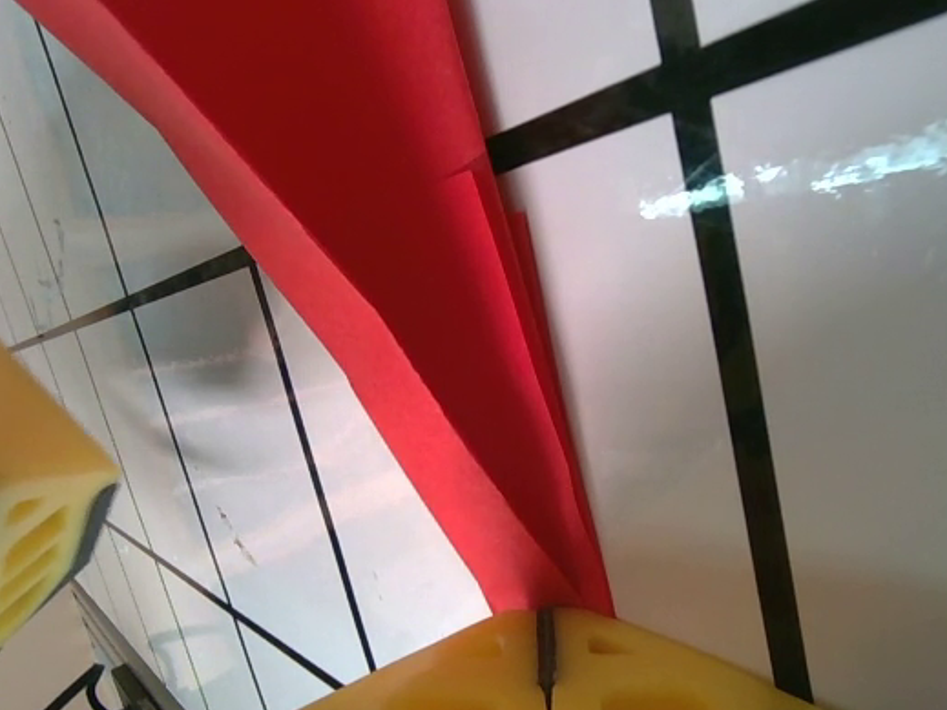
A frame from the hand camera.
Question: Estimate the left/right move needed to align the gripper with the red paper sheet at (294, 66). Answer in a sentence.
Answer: Relative to the jaws, the side-to-side position of the red paper sheet at (294, 66) is 28 millimeters left.

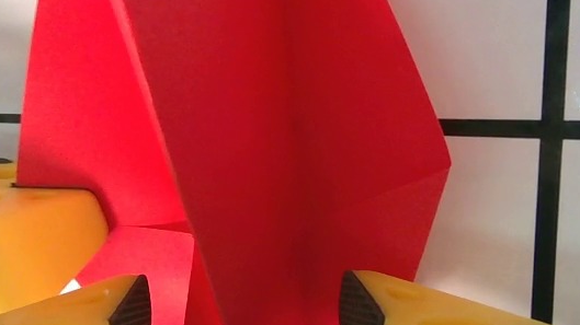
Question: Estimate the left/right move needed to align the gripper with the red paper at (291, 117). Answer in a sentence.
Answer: Relative to the jaws, the side-to-side position of the red paper at (291, 117) is 12 millimeters right.

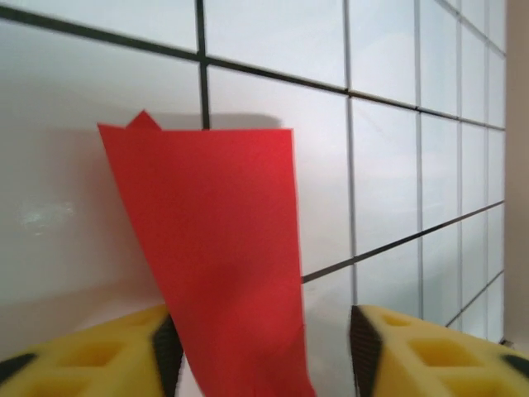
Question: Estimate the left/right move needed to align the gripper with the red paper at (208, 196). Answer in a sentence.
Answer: Relative to the jaws, the side-to-side position of the red paper at (208, 196) is 21 millimeters left.

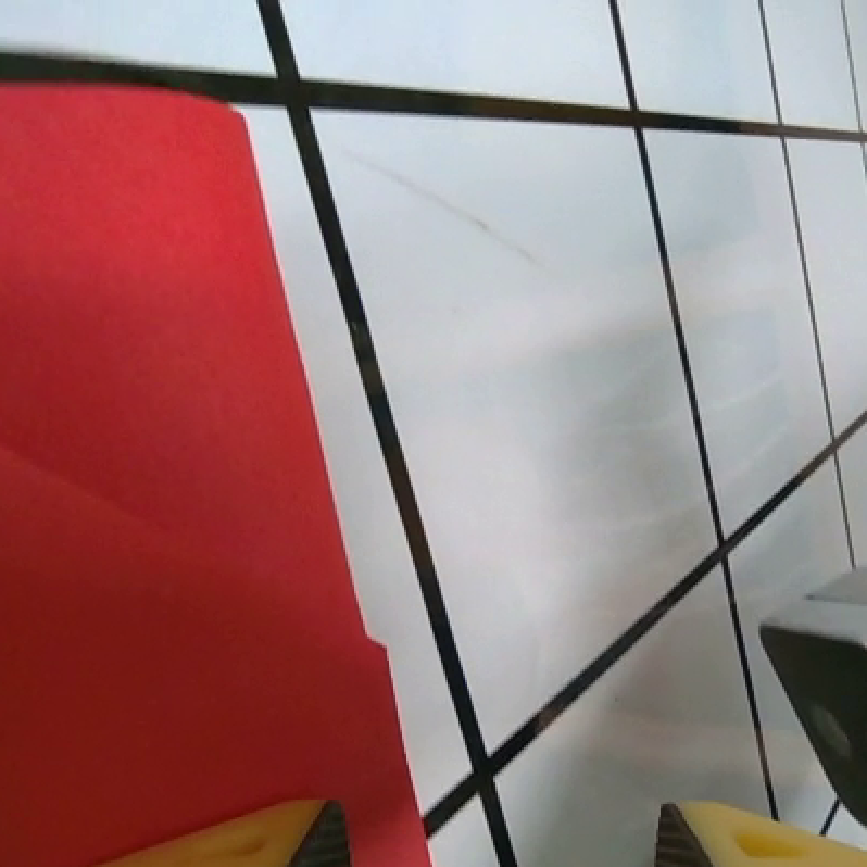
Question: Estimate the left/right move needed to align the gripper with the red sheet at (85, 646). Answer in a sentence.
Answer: Relative to the jaws, the side-to-side position of the red sheet at (85, 646) is 42 millimeters left.

